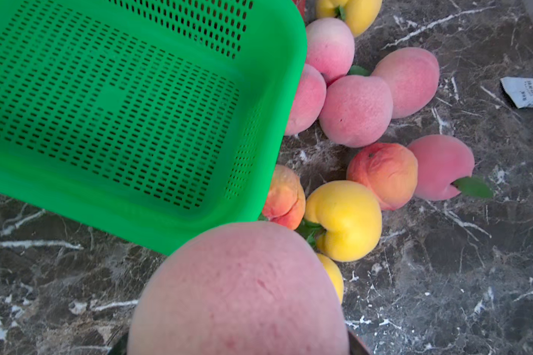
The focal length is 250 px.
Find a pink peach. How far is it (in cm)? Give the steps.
Location: (237, 317)
Endpoints: (131, 323), (344, 323)
Size in pixels = 344 - 131 = 213 px
Physical size ~ 6.3 cm
Depth = focal length * physical size / size in pixels = 250 * 6.3 / 213 = 7.4 cm
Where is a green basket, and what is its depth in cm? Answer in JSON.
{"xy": [284, 90], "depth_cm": 23.5}
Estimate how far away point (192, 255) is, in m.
0.08
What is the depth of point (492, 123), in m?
0.41
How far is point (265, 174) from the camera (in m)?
0.22
